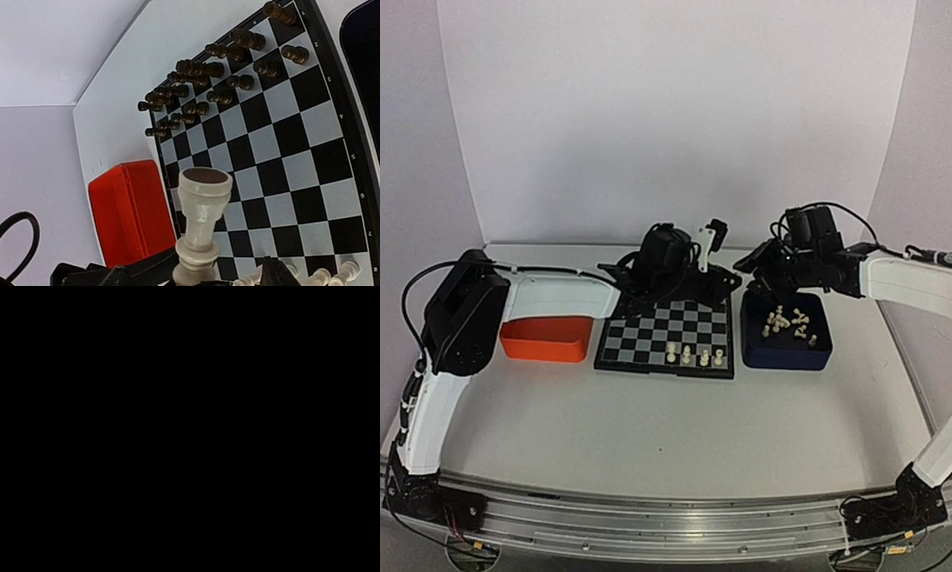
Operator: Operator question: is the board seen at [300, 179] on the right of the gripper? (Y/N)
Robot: Y
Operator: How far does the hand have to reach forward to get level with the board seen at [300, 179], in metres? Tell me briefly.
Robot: That'd be 0.141 m.
